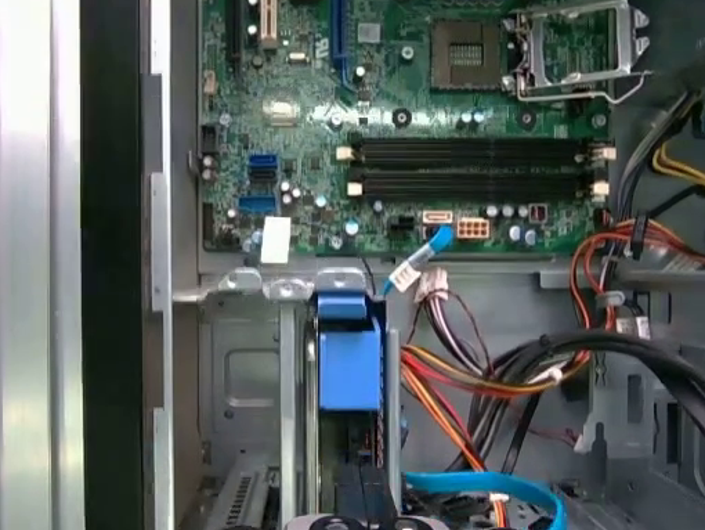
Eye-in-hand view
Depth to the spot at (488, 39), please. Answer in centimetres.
around 33.2 centimetres
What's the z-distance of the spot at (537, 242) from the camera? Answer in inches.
around 13.2 inches
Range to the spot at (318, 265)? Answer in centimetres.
around 33.1 centimetres
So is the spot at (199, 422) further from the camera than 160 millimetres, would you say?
yep
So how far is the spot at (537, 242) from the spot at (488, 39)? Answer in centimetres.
around 12.4 centimetres
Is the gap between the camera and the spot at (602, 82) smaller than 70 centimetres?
yep
